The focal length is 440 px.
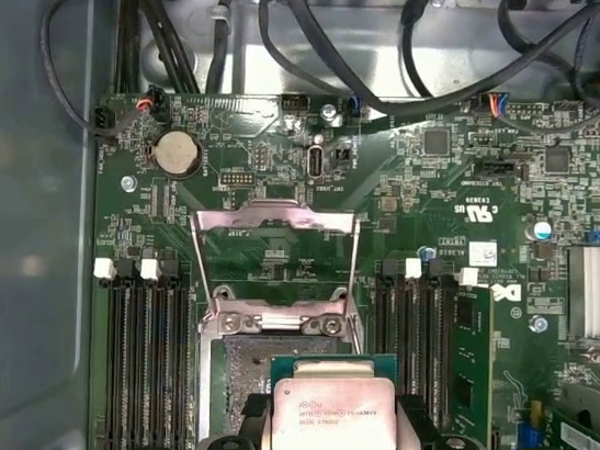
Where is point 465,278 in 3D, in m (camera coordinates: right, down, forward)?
(0.071, 0.023, 0.183)

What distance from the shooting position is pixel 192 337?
20.2 cm

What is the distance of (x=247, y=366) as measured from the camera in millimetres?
196

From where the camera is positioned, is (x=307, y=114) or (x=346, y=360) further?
(x=307, y=114)

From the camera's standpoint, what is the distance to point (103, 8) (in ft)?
0.72

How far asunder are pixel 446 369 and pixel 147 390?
5.47 inches

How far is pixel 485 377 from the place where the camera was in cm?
16.9

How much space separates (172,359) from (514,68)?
206 millimetres

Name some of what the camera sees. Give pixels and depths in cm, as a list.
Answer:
- cpu cover (275, 212): 20.6 cm

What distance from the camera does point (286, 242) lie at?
206mm

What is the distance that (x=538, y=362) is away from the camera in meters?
0.20

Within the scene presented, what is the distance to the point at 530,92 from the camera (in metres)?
0.22

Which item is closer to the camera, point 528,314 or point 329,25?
point 528,314

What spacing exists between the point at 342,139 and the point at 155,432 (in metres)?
0.16

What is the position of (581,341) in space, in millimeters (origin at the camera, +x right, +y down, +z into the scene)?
(133, 55, 199)

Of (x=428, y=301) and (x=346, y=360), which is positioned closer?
(x=346, y=360)

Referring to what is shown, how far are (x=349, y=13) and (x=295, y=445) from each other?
204 mm

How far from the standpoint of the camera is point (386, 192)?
207mm
